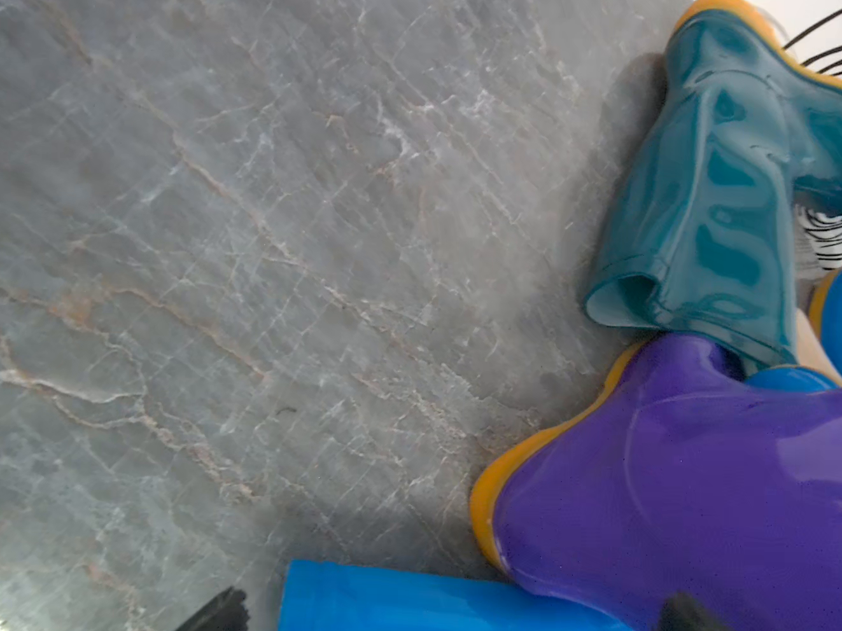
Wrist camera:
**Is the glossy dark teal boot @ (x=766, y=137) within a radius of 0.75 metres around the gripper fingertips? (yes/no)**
Yes

